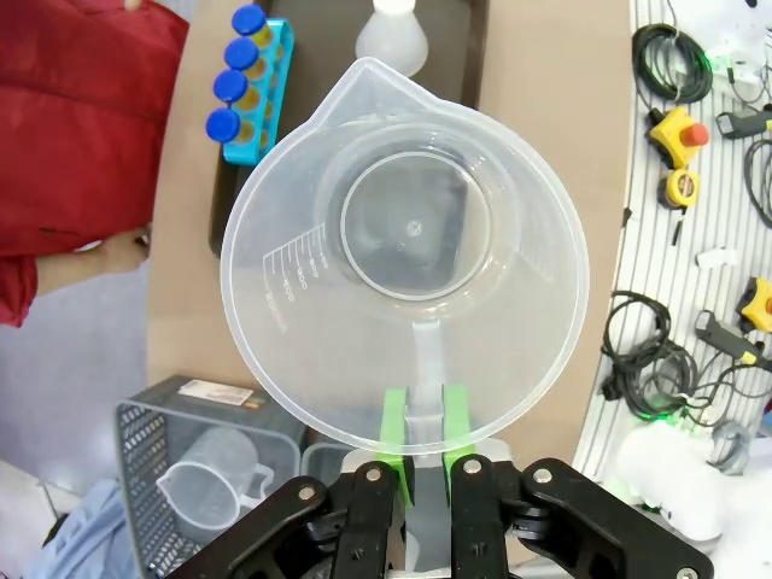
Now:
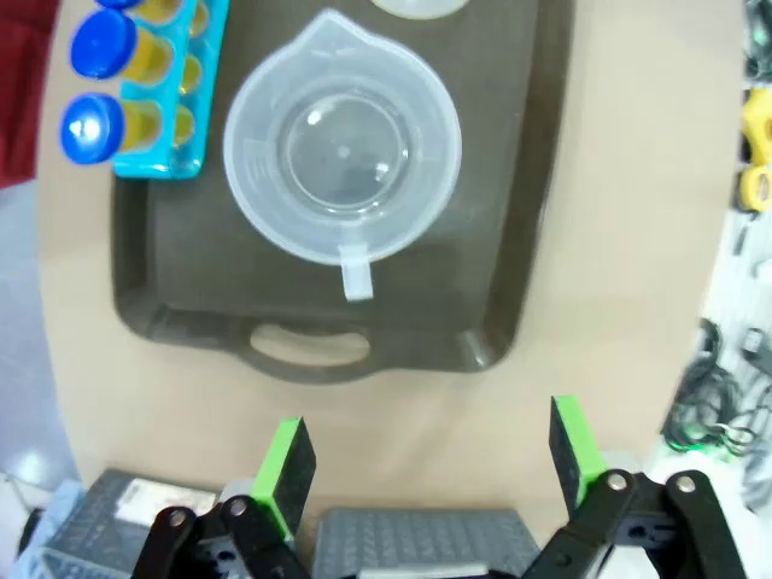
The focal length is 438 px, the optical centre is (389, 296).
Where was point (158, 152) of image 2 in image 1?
[251, 148]
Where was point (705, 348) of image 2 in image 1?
[655, 325]
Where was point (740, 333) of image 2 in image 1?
[691, 314]
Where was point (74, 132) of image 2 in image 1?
[215, 125]
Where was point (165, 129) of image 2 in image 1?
[256, 136]
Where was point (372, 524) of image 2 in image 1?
hidden
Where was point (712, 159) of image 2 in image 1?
[605, 154]
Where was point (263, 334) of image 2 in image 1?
hidden
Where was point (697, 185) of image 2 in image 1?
[593, 172]
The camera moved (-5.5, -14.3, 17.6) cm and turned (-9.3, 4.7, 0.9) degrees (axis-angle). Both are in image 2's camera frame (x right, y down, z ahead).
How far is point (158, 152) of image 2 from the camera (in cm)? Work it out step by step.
In image 1: (251, 148)
Lens distortion: too large to triangulate
Estimated depth ≈ 21.1 cm
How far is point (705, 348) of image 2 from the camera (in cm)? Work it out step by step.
In image 1: (655, 325)
Lens distortion: too large to triangulate
Estimated depth ≈ 52.3 cm
